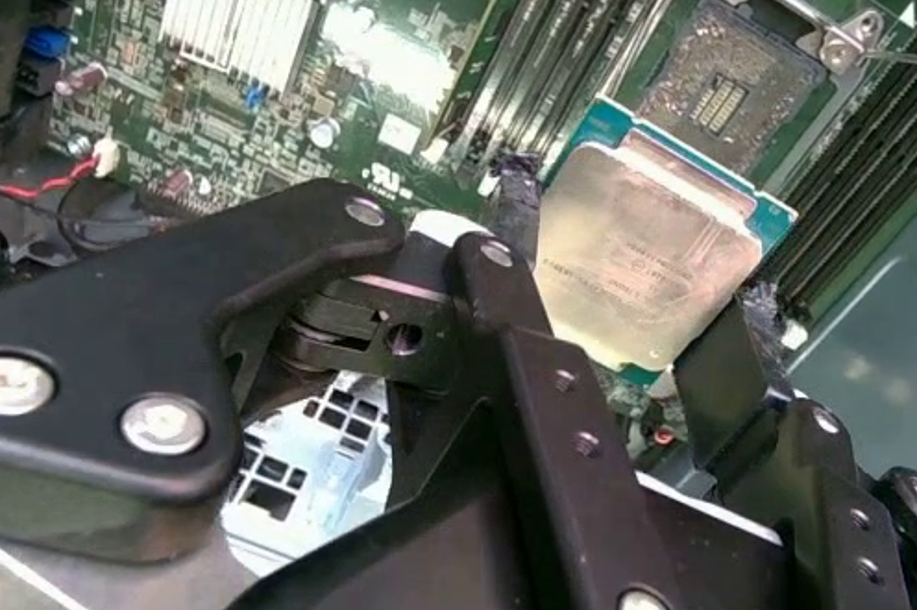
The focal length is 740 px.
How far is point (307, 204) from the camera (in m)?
0.098
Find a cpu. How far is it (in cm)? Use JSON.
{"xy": [653, 250], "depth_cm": 14.2}
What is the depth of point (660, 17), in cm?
24.3
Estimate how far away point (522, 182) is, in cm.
14.0
